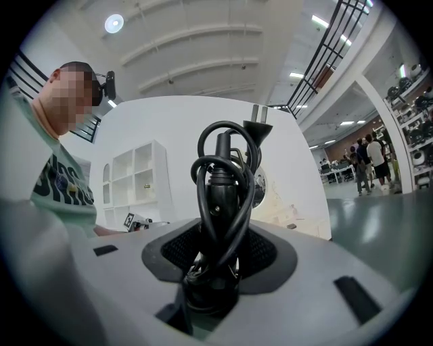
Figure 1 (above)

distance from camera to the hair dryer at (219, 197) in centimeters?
Roughly 9.1 centimetres.
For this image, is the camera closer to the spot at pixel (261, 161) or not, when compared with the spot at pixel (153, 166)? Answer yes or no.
No.
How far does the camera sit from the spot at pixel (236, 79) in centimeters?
Roughly 349.6 centimetres.
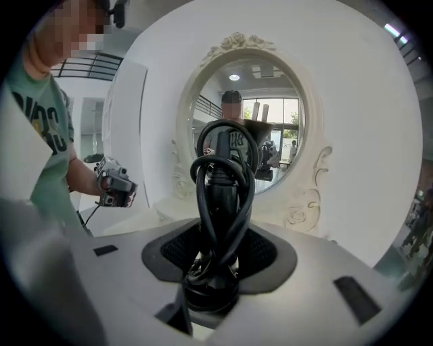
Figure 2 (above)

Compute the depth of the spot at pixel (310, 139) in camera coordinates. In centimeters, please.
Roughly 21.7 centimetres.
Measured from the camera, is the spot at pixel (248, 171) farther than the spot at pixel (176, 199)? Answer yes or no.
No.
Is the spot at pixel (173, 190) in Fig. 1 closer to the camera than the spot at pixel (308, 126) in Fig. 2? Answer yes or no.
No.
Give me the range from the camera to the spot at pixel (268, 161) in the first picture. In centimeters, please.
Roughly 107.9 centimetres.
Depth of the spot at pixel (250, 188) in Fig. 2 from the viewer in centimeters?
Roughly 9.3 centimetres.
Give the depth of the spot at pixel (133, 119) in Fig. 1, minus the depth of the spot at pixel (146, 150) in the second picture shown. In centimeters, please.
66.6 centimetres.
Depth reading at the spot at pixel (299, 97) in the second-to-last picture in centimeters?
Roughly 257.6 centimetres.
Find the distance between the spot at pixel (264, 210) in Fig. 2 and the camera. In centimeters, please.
Roughly 33.2 centimetres.
